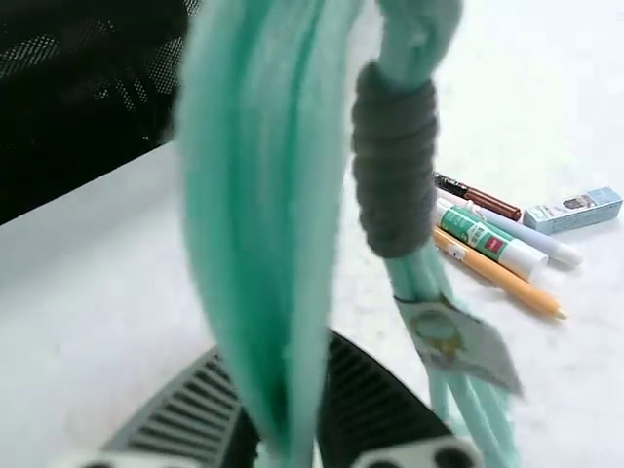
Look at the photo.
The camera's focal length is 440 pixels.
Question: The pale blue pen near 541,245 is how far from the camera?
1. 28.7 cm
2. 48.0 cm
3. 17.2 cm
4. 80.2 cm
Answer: 1. 28.7 cm

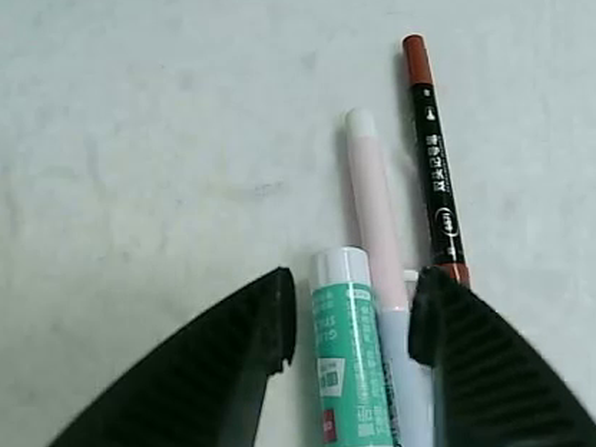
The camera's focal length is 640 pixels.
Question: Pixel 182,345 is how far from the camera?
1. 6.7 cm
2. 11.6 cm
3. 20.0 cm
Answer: 2. 11.6 cm

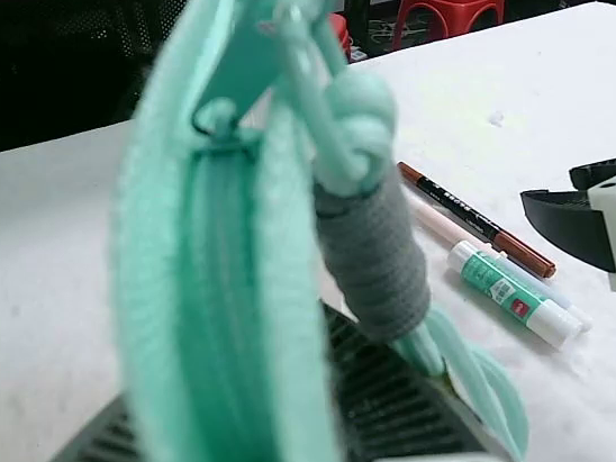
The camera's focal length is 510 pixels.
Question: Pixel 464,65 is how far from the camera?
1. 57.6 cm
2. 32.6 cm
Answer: 1. 57.6 cm

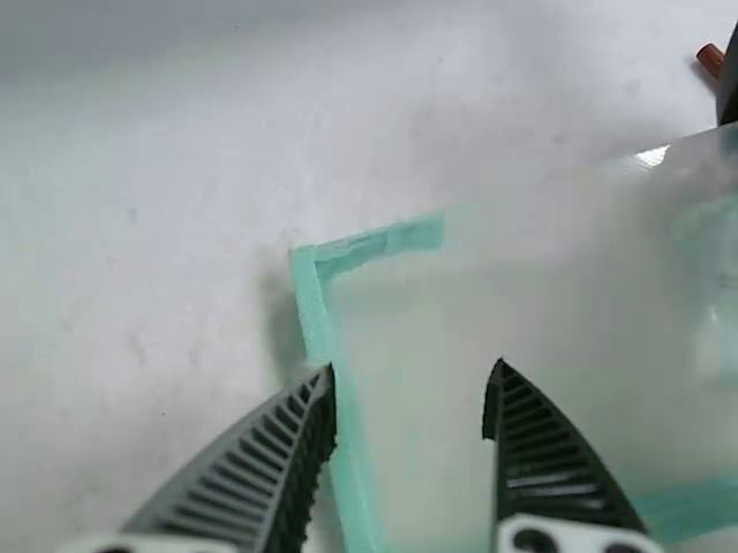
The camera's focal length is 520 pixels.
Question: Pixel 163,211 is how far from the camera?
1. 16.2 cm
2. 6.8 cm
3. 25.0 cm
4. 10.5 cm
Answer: 3. 25.0 cm

